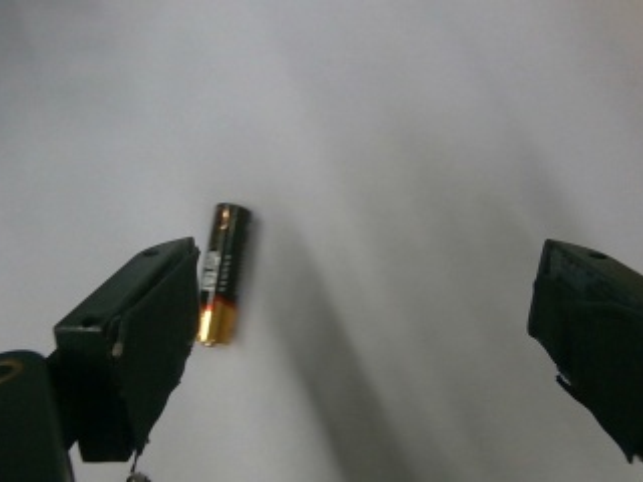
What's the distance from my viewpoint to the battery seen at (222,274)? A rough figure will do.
0.15 meters

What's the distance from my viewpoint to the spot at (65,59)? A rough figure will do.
0.19 meters

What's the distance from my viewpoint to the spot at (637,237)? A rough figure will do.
0.17 meters

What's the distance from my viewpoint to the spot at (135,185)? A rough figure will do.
0.17 meters

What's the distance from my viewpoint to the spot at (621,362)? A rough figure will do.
0.07 meters

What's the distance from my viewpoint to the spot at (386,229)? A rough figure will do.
0.17 meters

